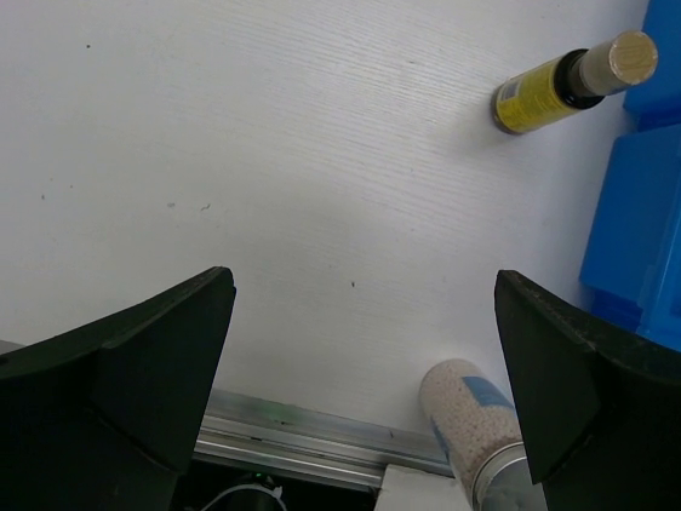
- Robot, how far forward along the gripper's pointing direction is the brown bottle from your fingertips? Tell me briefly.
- Estimated 164 mm.
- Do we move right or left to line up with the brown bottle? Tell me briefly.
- Right, that's it.
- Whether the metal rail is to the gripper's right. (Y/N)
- N.
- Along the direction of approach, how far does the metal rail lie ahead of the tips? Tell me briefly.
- Looks like 39 mm.
